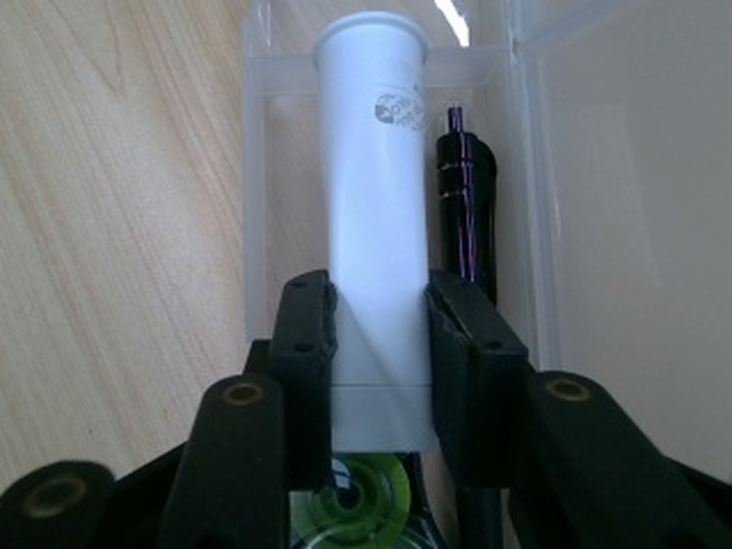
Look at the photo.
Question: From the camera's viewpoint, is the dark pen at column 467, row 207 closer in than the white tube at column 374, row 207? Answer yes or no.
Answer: no

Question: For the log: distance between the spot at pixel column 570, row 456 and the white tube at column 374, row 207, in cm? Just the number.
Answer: 5.5

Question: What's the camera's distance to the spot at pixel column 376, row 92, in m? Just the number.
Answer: 0.103

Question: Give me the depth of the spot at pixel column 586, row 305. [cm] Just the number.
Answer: 14.6

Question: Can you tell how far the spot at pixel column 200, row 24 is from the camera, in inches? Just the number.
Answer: 6.0

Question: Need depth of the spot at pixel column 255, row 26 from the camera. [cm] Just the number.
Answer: 15.1

